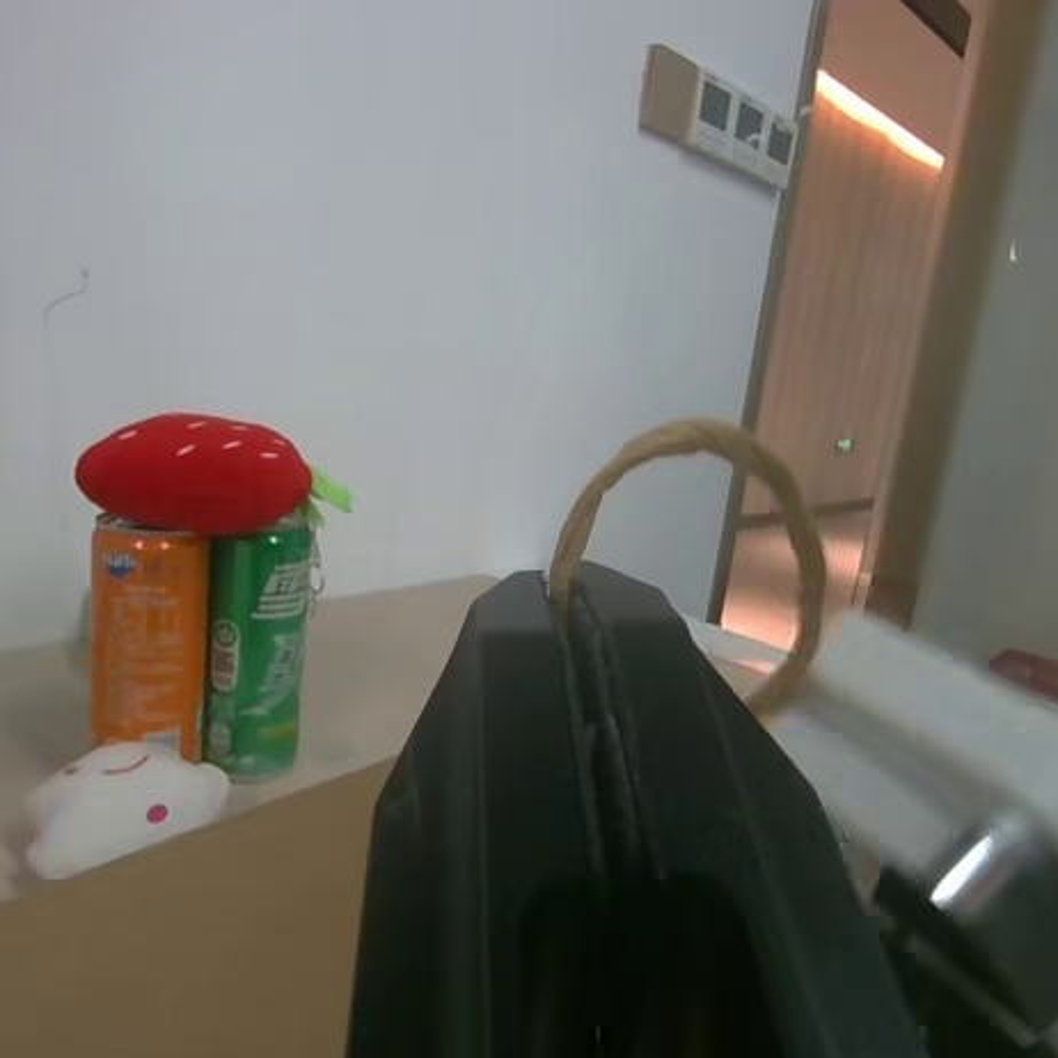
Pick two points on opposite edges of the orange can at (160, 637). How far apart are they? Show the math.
Actual span ≈ 5.4 cm
Edge pixels: (92, 637), (204, 637)
Span in the image = 204 − 92 = 112 px
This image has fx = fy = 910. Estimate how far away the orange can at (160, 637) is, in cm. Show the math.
Distance from the camera = focal length × actual span / span in the image = 910 × 5.4 / 112 = 43.9 cm
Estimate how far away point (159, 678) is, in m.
0.454
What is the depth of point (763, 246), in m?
1.243
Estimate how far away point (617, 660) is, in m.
0.072
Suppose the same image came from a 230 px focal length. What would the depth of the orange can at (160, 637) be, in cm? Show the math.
Distance from the camera = focal length × actual span / span in the image = 230 × 5.4 / 112 = 11.1 cm
